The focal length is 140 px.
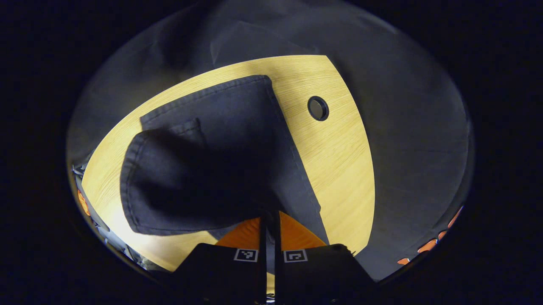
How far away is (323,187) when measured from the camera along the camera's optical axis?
0.967 ft

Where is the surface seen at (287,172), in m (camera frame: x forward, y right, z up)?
(0.234, 0.029, -0.033)

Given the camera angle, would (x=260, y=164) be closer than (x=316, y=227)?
Yes

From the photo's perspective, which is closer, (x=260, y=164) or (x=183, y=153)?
(x=183, y=153)

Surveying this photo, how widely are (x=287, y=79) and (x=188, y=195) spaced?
12.01 inches

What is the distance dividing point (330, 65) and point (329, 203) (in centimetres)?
45.3

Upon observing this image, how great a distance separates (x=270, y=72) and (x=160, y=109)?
21.6cm

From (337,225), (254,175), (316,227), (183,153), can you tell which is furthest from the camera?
(337,225)

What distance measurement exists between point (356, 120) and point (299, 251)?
0.409m

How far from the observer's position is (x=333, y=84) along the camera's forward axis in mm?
294

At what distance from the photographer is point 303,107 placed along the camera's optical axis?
25.9 centimetres

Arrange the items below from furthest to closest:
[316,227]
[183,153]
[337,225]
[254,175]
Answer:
[337,225] > [316,227] > [254,175] > [183,153]

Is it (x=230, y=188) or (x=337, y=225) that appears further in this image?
(x=337, y=225)

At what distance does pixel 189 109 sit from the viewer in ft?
0.551

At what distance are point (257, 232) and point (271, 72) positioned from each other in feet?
0.959

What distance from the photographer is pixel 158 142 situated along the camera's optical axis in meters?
0.147

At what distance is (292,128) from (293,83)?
11.6 cm

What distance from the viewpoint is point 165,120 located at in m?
0.152

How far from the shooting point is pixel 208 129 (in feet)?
0.594

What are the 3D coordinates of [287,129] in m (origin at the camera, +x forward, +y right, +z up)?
(0.233, 0.030, 0.053)

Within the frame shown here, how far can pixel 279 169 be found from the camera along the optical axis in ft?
0.748

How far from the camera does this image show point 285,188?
0.233 metres

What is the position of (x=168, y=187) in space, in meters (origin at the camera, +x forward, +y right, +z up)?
(0.153, -0.152, -0.054)
